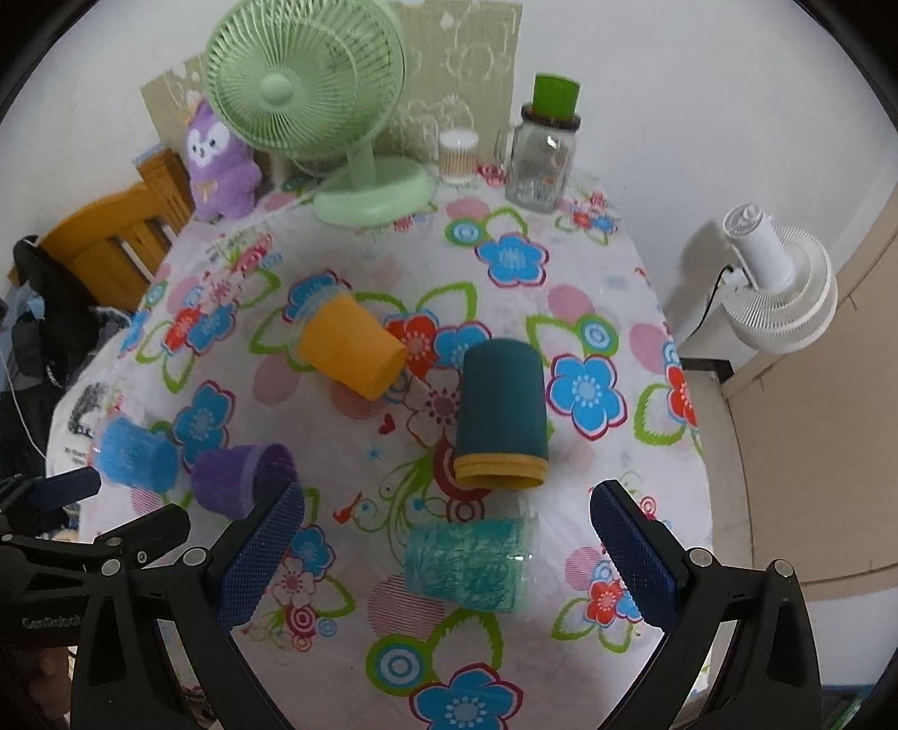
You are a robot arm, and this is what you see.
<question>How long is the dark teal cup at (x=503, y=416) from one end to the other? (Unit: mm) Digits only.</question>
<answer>115</answer>
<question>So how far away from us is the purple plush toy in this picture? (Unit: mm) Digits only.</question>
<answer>339</answer>
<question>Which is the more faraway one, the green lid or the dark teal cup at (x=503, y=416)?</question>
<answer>green lid</answer>
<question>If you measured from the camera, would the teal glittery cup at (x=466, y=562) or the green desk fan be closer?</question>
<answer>teal glittery cup</answer>
